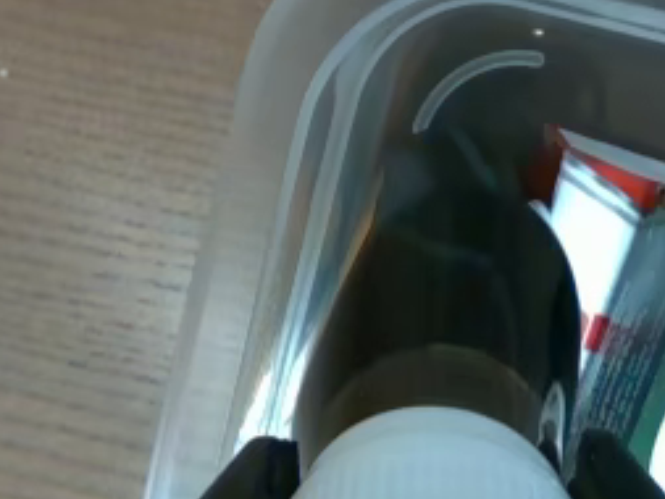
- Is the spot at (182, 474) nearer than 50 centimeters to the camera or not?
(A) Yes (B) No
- A
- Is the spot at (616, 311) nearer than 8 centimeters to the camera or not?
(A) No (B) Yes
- A
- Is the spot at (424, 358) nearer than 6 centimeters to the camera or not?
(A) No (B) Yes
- A
